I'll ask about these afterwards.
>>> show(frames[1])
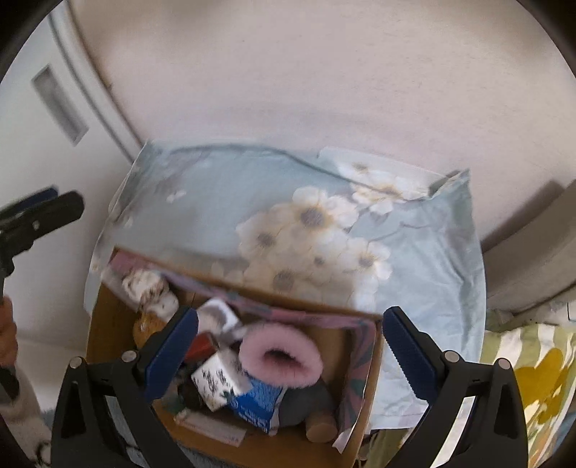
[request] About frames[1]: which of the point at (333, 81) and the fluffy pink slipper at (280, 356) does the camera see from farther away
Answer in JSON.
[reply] {"answer": "point at (333, 81)"}
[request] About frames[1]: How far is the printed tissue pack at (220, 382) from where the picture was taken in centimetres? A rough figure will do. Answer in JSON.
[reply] {"answer_cm": 17}
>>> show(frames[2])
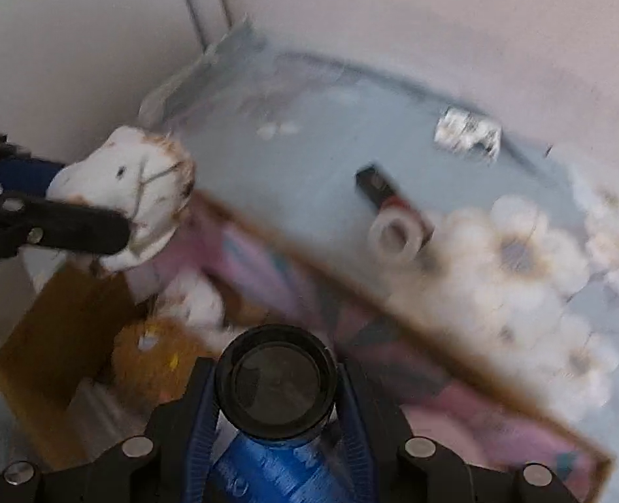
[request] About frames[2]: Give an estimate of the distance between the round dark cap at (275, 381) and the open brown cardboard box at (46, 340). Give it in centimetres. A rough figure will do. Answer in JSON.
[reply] {"answer_cm": 18}
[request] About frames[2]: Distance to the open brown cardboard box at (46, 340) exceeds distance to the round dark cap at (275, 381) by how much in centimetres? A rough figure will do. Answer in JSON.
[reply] {"answer_cm": 10}
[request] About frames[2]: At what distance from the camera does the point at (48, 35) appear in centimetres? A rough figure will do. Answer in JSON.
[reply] {"answer_cm": 29}
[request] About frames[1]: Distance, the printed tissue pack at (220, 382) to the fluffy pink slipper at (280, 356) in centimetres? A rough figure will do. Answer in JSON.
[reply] {"answer_cm": 6}
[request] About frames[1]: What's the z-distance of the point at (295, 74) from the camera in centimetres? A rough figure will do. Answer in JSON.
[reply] {"answer_cm": 23}
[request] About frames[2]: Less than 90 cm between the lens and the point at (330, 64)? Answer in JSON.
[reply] {"answer": true}
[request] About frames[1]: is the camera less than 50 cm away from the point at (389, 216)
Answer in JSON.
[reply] {"answer": true}
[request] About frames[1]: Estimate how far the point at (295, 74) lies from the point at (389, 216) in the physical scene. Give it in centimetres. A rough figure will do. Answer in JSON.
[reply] {"answer_cm": 25}
